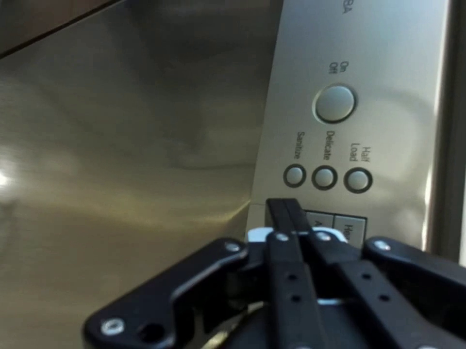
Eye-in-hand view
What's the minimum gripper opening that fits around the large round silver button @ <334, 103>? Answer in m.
Just about 0.021 metres.
